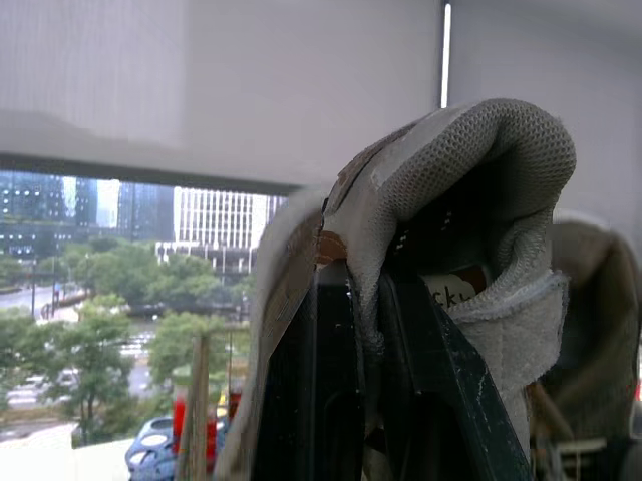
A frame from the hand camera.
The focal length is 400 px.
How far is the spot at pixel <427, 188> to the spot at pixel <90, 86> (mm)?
Approximately 1050 millimetres.
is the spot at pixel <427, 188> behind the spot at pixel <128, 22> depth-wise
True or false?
false
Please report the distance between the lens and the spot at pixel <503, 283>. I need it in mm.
90 millimetres from the camera.
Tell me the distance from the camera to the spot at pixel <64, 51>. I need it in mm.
It's 880 millimetres away.
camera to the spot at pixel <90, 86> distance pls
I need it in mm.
Depth: 898 millimetres.
